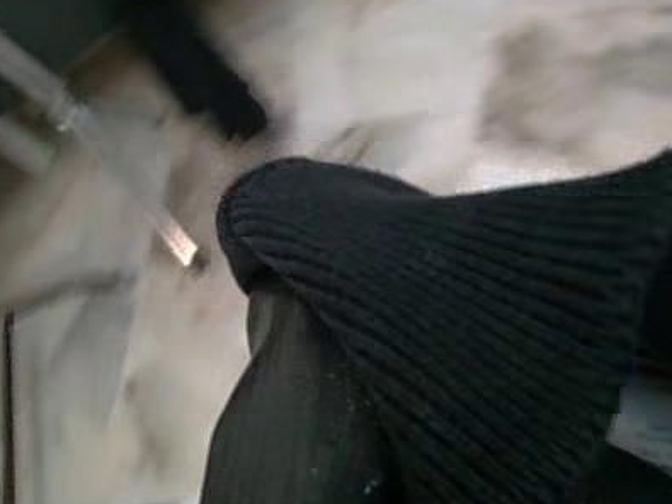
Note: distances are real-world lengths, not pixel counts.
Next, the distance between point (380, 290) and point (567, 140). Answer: I get 101.2 centimetres.
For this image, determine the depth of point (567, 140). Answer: Its depth is about 100.1 centimetres.
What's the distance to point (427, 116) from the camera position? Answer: Close to 114.4 centimetres.
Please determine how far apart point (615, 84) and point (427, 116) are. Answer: It's about 29.2 centimetres.
